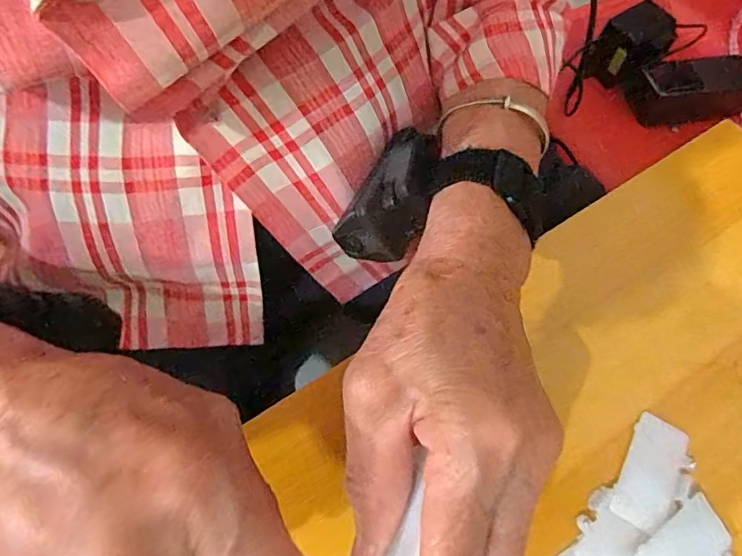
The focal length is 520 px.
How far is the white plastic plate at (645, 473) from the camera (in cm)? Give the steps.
Endpoints: (671, 424), (632, 526)
Real size ≈ 4.9 cm
Apparent size = √((671 − 632)² + (526 − 424)²) = 109 px
Depth = focal length × real size / apparent size = 520 × 4.9 / 109 = 23.4 cm
